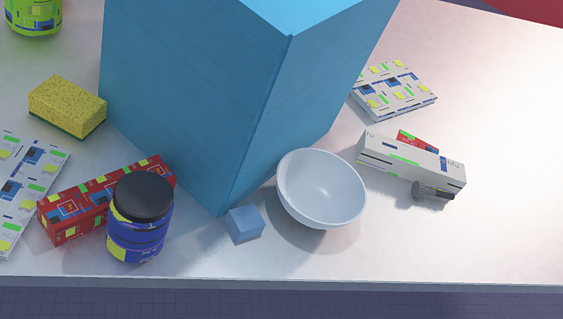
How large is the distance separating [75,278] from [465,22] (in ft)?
3.93

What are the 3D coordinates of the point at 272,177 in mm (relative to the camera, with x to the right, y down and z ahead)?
(-14, 28, 813)

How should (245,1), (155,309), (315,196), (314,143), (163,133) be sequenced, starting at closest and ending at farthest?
(245,1)
(163,133)
(315,196)
(314,143)
(155,309)

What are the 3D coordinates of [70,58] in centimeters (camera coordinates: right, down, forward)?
(-34.7, -16.5, 84.4)

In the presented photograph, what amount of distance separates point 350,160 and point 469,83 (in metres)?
0.47

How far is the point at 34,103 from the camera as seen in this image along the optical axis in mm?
724

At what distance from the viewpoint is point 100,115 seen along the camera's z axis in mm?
755

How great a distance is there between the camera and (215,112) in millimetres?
621

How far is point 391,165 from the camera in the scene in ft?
2.92

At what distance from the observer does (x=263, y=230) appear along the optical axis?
72.9 centimetres

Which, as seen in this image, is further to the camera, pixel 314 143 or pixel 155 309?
pixel 155 309

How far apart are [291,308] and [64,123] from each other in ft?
3.21

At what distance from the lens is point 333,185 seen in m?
0.82

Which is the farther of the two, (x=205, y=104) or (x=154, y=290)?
(x=154, y=290)

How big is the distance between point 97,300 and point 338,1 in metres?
1.09

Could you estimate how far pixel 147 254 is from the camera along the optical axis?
63.5 centimetres

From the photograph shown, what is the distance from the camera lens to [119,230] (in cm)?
59.5
